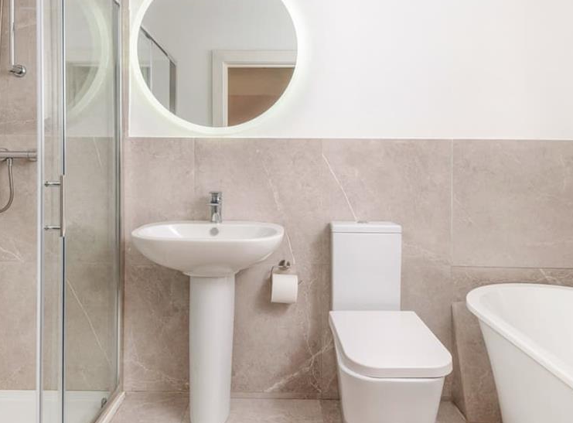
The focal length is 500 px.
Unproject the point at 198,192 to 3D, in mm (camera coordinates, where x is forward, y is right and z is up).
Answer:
(2251, -403, 85)

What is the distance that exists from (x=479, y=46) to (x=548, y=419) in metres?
1.58

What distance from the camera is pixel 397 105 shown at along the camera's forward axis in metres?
2.26

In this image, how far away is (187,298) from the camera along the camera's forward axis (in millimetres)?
2280

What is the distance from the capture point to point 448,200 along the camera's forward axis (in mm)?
2256

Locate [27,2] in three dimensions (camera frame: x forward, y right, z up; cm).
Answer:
(186, -98, 79)

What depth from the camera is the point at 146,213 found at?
7.41ft

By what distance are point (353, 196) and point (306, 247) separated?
0.32m

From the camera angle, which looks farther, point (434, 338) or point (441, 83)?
point (441, 83)

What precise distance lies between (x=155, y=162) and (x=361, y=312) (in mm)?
1128

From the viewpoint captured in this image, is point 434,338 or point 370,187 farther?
point 370,187

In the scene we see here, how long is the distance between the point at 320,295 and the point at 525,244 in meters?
0.95

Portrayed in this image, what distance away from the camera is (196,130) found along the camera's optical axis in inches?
89.4

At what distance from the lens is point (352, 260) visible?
2.16 metres

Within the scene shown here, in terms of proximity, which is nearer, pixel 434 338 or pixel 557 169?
pixel 434 338

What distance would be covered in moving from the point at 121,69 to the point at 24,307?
1129mm

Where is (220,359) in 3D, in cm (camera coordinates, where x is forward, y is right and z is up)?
(196, -26, -59)

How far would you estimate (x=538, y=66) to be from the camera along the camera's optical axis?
226 centimetres

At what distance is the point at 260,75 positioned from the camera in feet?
7.38

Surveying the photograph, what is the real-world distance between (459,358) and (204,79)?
5.54ft

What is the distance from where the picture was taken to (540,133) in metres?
2.27
